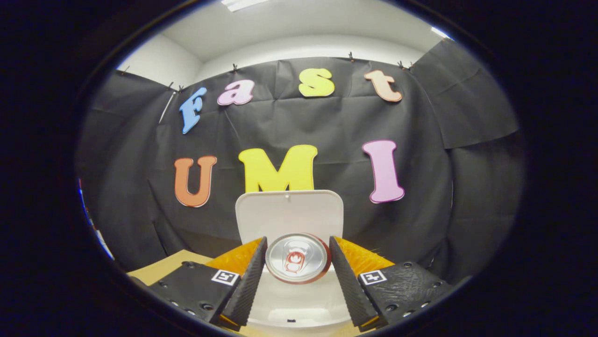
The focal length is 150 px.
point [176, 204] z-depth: 60 centimeters
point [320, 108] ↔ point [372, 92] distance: 31 centimeters
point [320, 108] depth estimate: 64 centimeters
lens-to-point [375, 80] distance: 60 centimeters
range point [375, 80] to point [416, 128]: 37 centimeters
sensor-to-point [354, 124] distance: 61 centimeters
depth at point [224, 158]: 64 centimeters
